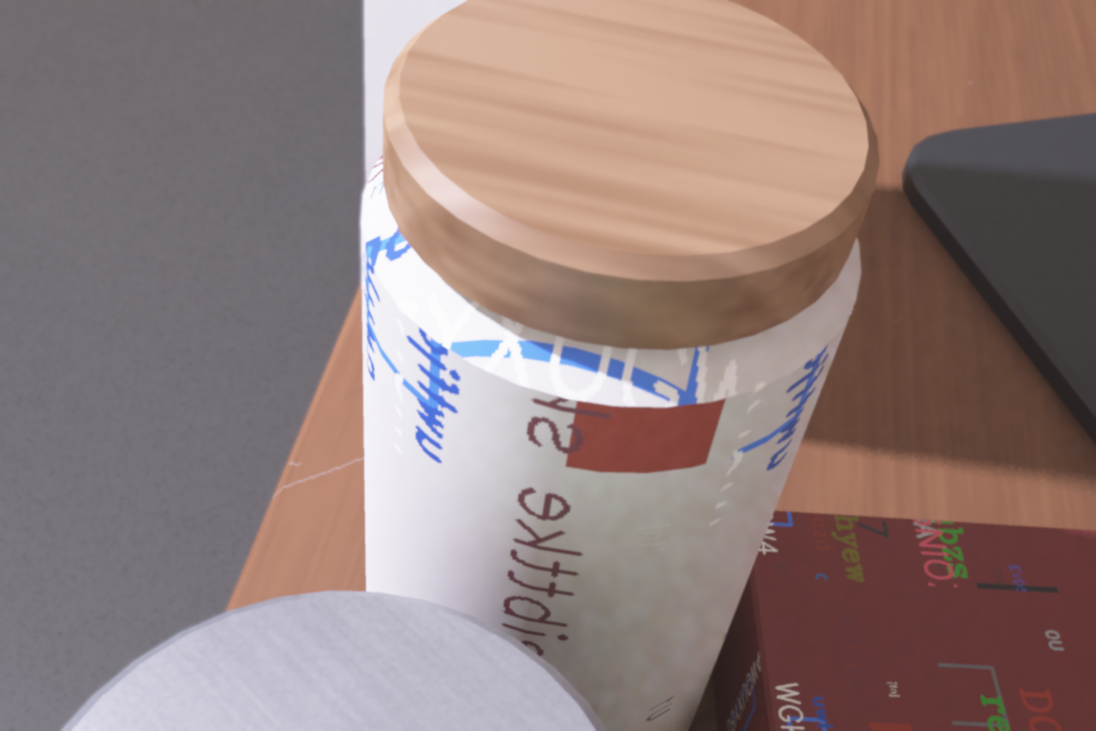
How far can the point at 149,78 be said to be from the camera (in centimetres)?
141.8

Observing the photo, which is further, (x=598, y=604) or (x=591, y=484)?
(x=598, y=604)

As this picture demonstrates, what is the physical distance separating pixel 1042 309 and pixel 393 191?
24.3cm

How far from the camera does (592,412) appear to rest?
14.9 centimetres

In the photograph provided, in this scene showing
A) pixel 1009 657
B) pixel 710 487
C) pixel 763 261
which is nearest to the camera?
pixel 763 261

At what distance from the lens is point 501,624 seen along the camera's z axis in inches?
7.35

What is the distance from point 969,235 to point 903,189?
0.106ft

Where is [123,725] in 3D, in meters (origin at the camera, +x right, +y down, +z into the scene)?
(-0.048, 0.041, 0.141)

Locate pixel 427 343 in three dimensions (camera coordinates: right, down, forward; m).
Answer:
(-0.015, -0.003, 0.154)

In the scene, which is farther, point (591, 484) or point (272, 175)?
point (272, 175)

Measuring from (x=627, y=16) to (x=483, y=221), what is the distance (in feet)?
0.16

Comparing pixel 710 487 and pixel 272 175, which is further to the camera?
pixel 272 175

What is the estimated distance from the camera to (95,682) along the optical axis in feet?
2.98

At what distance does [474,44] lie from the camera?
0.16 metres

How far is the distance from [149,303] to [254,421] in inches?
7.20

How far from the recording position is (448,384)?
0.511 feet

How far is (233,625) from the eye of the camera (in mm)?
151

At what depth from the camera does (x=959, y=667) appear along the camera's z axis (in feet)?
0.74

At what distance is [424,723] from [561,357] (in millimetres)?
46

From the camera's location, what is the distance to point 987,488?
1.006 feet

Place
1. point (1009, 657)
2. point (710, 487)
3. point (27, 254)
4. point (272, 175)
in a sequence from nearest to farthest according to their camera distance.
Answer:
point (710, 487)
point (1009, 657)
point (27, 254)
point (272, 175)

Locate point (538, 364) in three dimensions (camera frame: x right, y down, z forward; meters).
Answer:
(-0.001, 0.000, 0.148)

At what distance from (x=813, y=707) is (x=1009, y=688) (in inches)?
1.47
